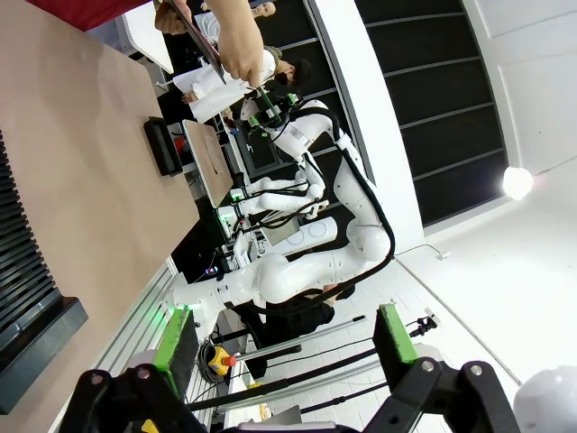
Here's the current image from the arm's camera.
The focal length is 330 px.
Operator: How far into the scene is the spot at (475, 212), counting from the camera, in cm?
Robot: roughly 528.6 centimeters
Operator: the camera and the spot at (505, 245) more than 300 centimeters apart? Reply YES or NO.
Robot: YES
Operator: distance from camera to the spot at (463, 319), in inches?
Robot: roughly 126.9 inches
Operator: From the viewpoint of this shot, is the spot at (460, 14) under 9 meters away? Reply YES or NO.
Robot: YES
